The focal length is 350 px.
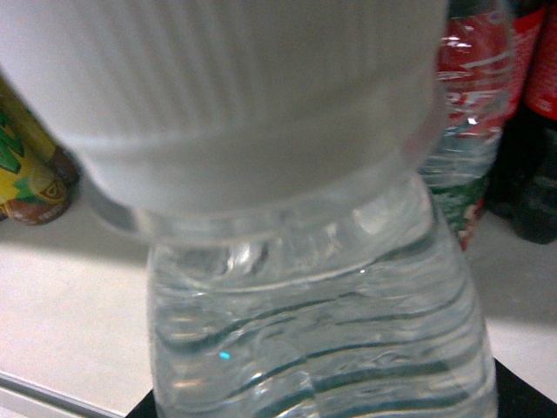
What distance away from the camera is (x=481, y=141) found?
0.466 ft

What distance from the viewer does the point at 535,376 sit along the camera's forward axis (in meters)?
0.202

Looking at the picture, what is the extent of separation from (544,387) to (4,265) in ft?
1.583

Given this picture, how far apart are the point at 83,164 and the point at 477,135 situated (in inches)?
15.23

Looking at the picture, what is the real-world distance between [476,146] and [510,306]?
0.479 ft

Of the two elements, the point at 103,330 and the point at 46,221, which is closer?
the point at 103,330

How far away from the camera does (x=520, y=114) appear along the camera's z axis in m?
0.209

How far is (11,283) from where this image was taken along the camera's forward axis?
34.9cm

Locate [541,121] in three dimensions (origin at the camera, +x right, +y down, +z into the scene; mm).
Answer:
(150, -55, 201)

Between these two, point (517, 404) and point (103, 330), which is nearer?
point (517, 404)

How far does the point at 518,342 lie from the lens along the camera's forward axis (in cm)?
21.6

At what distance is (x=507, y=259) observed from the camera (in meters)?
0.256

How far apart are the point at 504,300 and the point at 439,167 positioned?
142 millimetres

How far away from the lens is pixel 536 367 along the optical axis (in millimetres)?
205

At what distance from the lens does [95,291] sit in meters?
0.319

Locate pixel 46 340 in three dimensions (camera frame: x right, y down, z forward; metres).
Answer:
(-0.199, 0.104, 0.289)

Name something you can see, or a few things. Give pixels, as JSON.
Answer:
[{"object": "white cap", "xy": [234, 97]}]

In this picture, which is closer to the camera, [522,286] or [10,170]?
[522,286]
